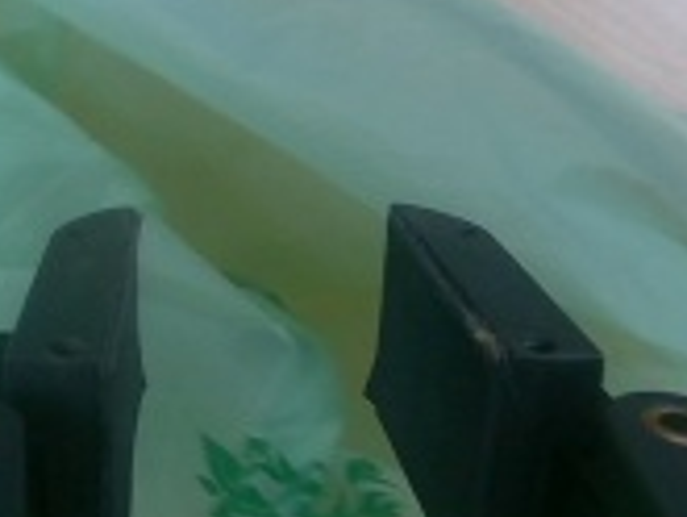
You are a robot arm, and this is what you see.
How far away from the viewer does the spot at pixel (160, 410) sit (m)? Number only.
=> 0.14
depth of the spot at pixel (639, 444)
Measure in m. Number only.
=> 0.07
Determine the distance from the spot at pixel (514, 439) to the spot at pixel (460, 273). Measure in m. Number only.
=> 0.02
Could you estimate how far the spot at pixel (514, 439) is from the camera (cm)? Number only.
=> 8
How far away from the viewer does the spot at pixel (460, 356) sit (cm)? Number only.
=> 8
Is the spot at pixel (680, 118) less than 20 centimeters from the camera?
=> No.
